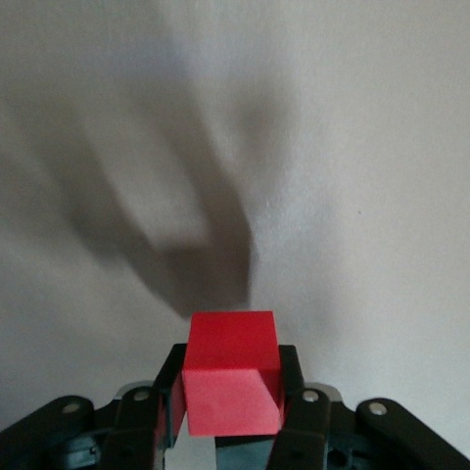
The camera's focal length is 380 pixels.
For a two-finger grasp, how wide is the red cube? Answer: approximately 36 mm
